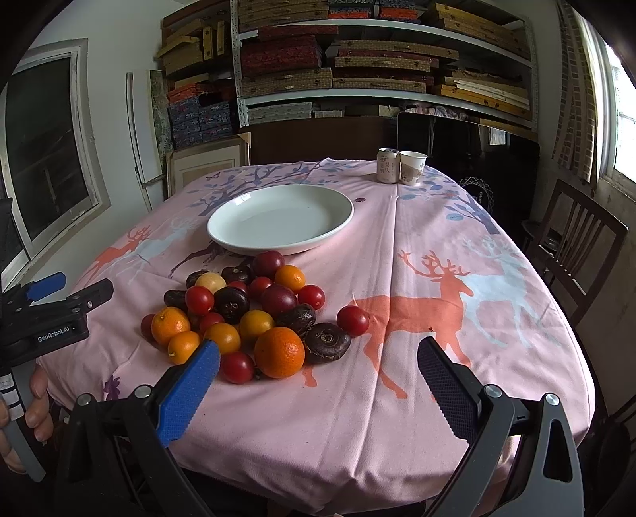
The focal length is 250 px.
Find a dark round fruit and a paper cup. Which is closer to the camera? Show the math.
Dark round fruit: pixel (328, 342), depth ≈ 21.3 cm
Paper cup: pixel (412, 167), depth ≈ 55.7 cm
Compare the depths: 21.3 < 55.7
Answer: dark round fruit
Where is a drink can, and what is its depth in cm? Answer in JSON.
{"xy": [387, 165], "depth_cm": 58.3}
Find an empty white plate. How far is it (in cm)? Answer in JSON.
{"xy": [280, 218], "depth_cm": 45.1}
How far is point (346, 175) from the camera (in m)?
0.67
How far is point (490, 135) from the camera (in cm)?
97.6
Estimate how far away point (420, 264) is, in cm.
32.4
